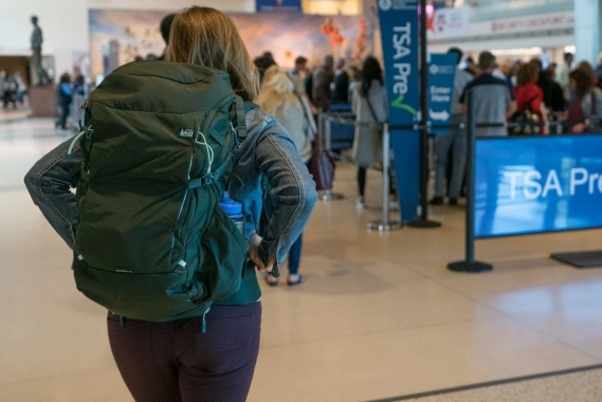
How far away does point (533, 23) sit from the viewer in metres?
32.0

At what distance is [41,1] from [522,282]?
3608 centimetres

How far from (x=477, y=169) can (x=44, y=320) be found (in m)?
3.16

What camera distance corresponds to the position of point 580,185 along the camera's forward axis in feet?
19.8

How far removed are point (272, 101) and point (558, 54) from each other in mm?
28387

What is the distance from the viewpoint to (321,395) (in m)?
3.63

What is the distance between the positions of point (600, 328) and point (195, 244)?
3.45 meters

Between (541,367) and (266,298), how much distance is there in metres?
2.05

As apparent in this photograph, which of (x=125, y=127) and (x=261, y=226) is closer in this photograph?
(x=125, y=127)

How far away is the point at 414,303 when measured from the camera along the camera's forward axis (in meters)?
5.08

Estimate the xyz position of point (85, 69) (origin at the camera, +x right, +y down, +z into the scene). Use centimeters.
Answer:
(-954, -584, 3471)

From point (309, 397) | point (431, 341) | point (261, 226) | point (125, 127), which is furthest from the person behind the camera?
point (431, 341)

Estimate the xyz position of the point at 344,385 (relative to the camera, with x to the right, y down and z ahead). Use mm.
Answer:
(210, 884, 3740)

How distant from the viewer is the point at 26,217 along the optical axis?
333 inches

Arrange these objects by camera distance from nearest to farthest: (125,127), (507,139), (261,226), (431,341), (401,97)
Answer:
1. (125,127)
2. (261,226)
3. (431,341)
4. (507,139)
5. (401,97)

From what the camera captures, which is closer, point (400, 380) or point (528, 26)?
point (400, 380)

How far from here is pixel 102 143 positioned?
1.65m

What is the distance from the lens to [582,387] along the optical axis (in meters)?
3.62

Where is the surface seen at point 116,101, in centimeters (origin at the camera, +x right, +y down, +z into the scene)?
(-39, -21, 165)

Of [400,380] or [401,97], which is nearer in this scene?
[400,380]

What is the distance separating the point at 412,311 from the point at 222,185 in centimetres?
329

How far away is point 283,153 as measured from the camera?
1.87 metres

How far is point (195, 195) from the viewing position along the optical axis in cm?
166
